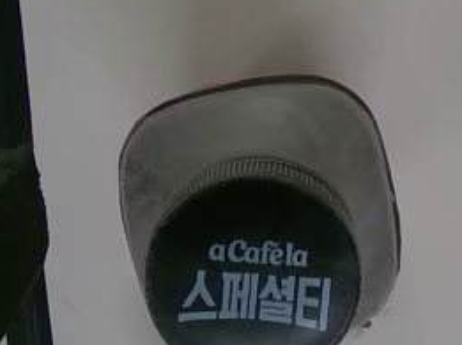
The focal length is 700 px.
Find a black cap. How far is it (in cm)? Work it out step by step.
Pixel: (252, 271)
Edges: (146, 270), (360, 270)
Span in the image = 360 − 146 = 214 px
True span ≈ 3.8 cm
Depth = focal length × true span ÷ span in the image = 700 × 3.8 ÷ 214 = 12.4 cm
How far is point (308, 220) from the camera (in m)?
0.123
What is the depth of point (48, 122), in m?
0.279
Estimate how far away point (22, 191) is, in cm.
10.8
